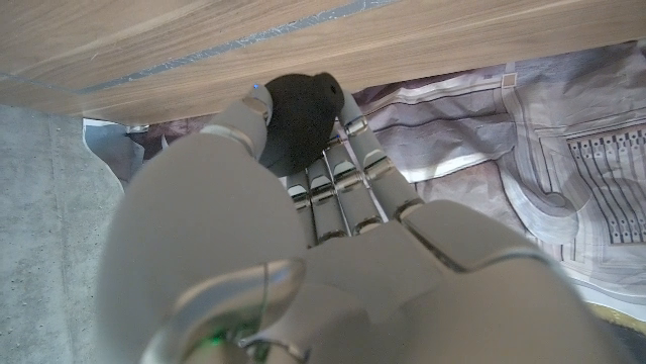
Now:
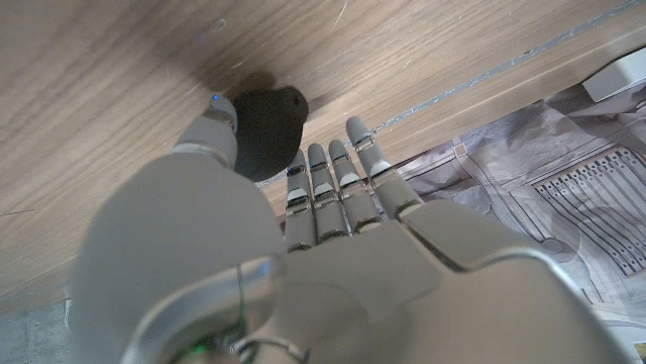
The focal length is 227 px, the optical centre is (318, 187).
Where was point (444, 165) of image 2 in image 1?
[484, 92]
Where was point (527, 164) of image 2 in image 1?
[574, 116]
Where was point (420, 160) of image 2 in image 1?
[460, 79]
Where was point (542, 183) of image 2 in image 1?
[579, 140]
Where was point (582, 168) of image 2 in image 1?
[634, 133]
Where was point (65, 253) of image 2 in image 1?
[78, 33]
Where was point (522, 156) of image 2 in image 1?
[574, 106]
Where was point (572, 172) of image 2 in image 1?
[620, 135]
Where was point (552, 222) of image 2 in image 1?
[567, 180]
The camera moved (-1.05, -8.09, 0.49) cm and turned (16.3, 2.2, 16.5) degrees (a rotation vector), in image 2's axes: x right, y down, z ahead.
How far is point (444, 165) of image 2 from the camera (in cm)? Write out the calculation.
Same point in image 1: (484, 92)
Lens distortion: small, but non-square pixels can throw off triangulation
Estimated depth ≈ 51.3 cm
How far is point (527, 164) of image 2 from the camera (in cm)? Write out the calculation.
Same point in image 1: (574, 116)
Lens distortion: small, but non-square pixels can throw off triangulation
Estimated depth ≈ 47.2 cm
